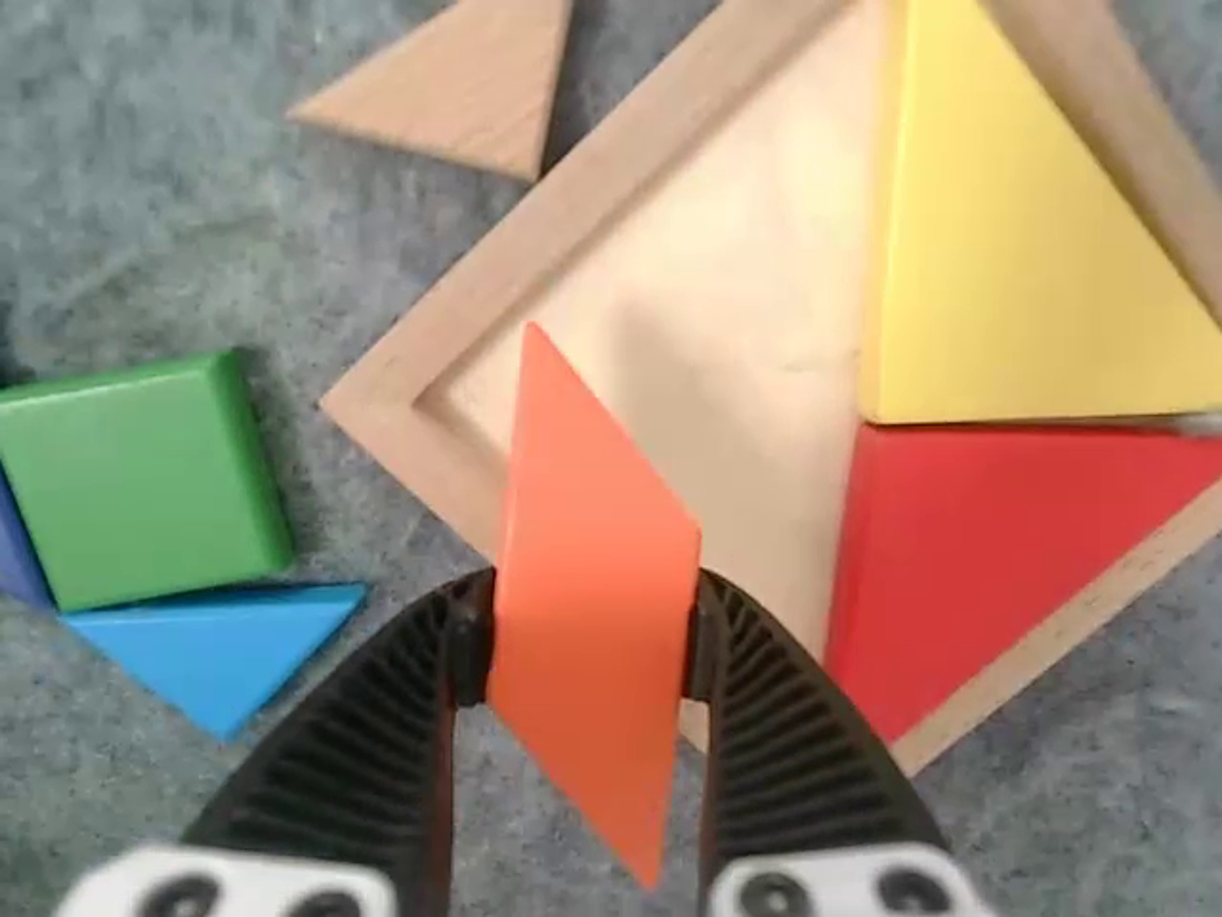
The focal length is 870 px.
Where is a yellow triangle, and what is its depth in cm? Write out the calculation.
Pixel: (1012, 249)
Edge pixels: (1040, 83), (1040, 419)
Apparent span = 419 − 83 = 336 px
Actual span ≈ 5.3 cm
Depth = focal length × actual span / apparent span = 870 × 5.3 / 336 = 13.7 cm
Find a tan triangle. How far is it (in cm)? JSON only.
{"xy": [468, 86], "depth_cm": 12.2}
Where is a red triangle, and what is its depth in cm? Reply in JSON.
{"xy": [993, 554], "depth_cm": 15.3}
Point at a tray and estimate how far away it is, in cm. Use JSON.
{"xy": [707, 344], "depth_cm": 14.3}
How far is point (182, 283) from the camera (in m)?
0.134
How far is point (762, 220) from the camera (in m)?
0.138
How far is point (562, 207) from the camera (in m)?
0.132
